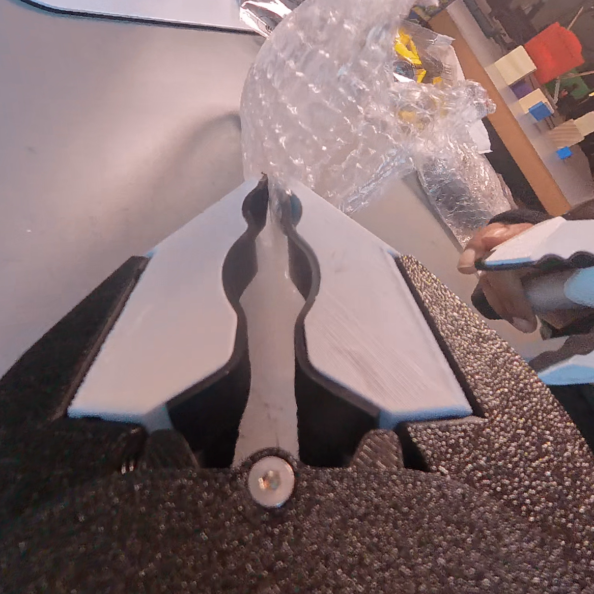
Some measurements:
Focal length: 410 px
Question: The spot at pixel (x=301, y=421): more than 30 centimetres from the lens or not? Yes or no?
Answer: no

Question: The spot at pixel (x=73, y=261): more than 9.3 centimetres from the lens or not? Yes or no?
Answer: yes

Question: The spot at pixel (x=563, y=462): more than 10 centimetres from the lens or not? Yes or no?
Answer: no

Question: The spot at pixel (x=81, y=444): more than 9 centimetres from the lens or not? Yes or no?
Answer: no

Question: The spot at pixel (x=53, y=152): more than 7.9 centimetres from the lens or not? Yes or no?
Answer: yes

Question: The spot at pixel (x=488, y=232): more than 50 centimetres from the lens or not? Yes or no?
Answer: no

